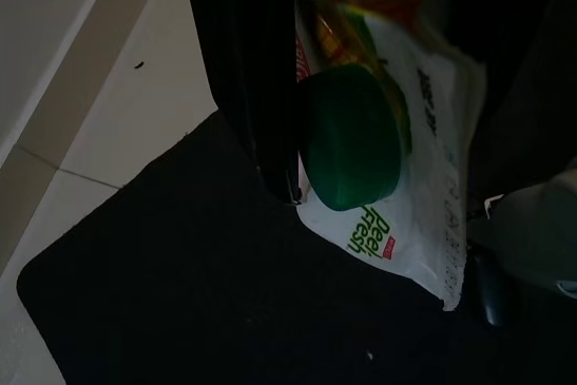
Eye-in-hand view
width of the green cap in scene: 19mm
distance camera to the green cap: 76mm
